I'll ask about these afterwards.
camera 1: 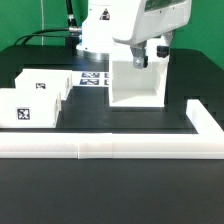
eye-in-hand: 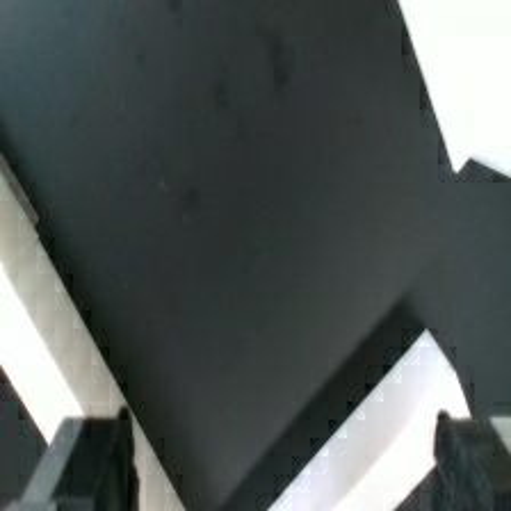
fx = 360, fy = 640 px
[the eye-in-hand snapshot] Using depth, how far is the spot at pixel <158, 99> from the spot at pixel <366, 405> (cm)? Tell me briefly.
About 14.9 cm, straight-line.
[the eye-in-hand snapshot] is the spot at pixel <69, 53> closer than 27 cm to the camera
yes
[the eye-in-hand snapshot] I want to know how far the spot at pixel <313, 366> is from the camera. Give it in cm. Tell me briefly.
It's about 20.8 cm away.
